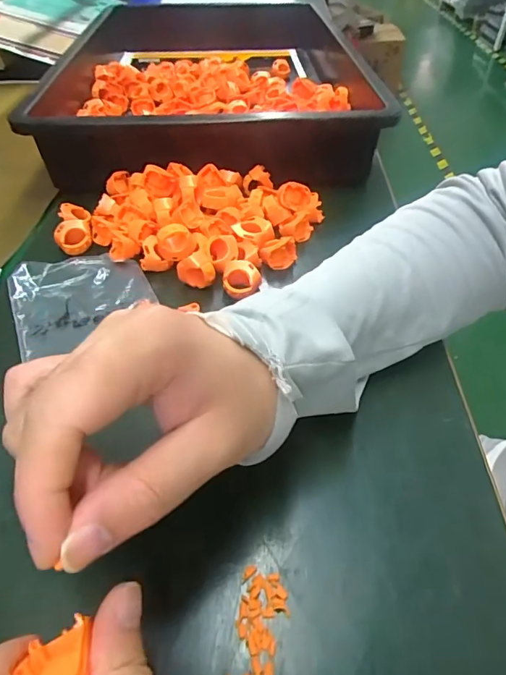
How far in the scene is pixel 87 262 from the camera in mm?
375

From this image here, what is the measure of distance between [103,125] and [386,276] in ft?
0.980

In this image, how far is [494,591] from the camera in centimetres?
20.5

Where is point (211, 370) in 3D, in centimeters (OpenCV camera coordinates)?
(-1.5, 1.2, 16.3)

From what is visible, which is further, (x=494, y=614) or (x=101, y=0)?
(x=101, y=0)

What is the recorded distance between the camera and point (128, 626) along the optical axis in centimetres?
14.5

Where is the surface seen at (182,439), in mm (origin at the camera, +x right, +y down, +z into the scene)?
(-25, 36, 159)

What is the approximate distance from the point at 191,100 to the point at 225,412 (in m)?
0.560

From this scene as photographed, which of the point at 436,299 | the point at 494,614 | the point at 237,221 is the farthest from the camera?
the point at 237,221

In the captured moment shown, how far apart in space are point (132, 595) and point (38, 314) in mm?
237

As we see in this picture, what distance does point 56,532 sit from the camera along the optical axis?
13.1 cm

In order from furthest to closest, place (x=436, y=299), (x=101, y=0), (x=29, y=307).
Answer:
(x=101, y=0), (x=29, y=307), (x=436, y=299)

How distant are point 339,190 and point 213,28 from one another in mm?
560

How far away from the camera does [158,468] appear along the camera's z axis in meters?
0.150

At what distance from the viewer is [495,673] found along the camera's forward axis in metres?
0.183

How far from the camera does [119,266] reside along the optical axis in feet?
1.228

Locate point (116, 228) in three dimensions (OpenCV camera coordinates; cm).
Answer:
(-11.8, -9.5, 38.9)

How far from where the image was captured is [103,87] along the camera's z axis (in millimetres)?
609

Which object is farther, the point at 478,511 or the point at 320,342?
the point at 478,511

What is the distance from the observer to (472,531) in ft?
0.739

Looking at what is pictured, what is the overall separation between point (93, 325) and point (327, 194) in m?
0.297

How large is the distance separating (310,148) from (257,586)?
0.387 metres

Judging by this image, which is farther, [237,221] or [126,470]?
[237,221]
